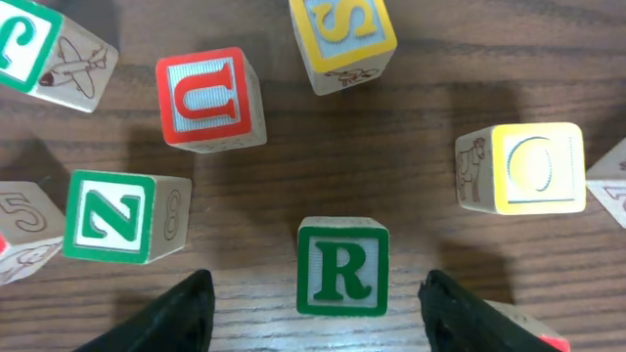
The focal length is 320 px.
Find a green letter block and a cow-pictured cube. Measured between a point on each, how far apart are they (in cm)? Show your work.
Green letter block: pixel (342, 242), depth ≈ 10.3 cm
Cow-pictured cube: pixel (520, 159), depth ≈ 10.3 cm
Difference in the image plane ≈ 6.4 cm
Depth difference = 10.3 - 10.3 = 0.0 cm
Distance = √(difference in the image plane² + depth difference²) = √(6.4² + 0.0²) = 6.4 cm
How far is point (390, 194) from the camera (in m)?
0.134
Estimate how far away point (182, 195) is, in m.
0.127
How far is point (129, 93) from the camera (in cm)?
13.7
